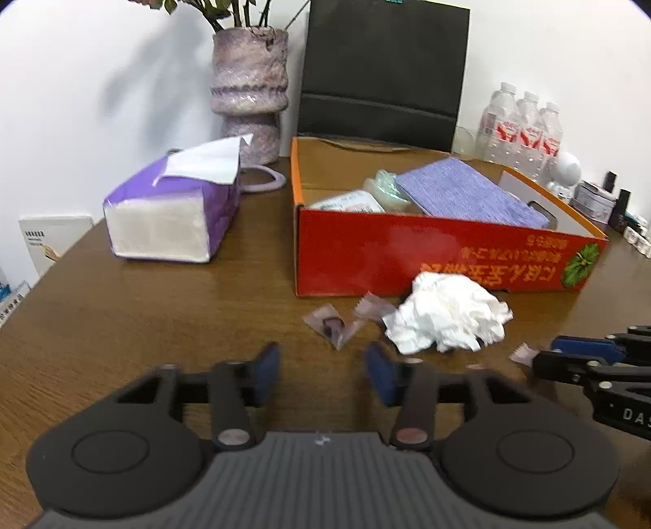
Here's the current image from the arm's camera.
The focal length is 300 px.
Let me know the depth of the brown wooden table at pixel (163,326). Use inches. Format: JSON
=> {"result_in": 7.4}
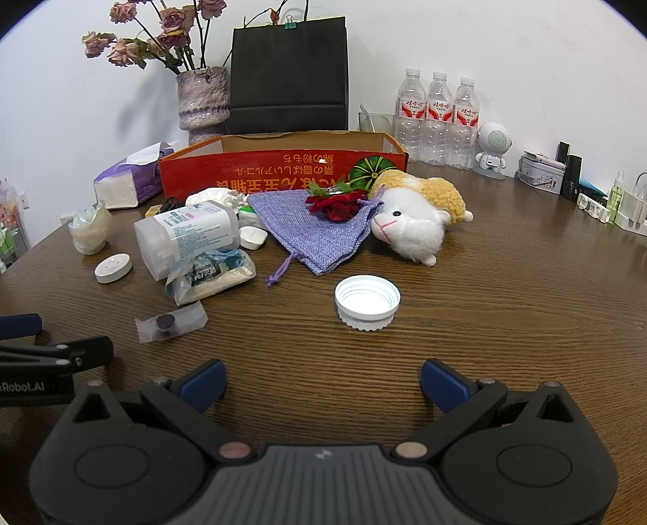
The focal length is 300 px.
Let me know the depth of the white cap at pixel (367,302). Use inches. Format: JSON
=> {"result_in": 7.5}
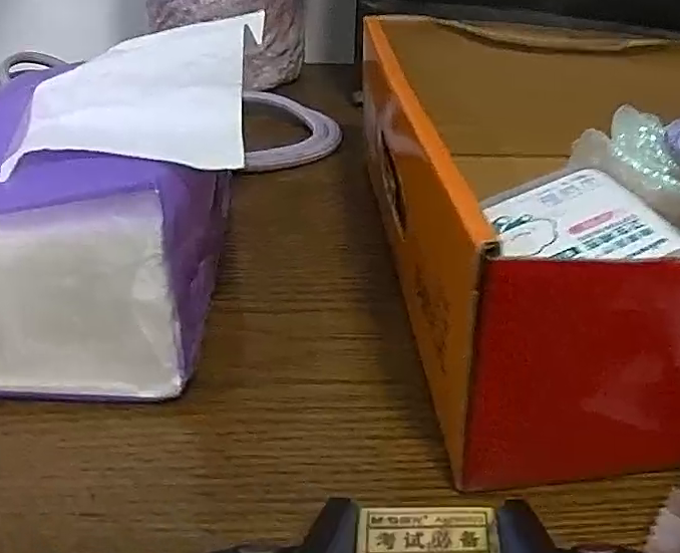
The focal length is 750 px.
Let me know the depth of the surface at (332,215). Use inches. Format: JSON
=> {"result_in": 12.8}
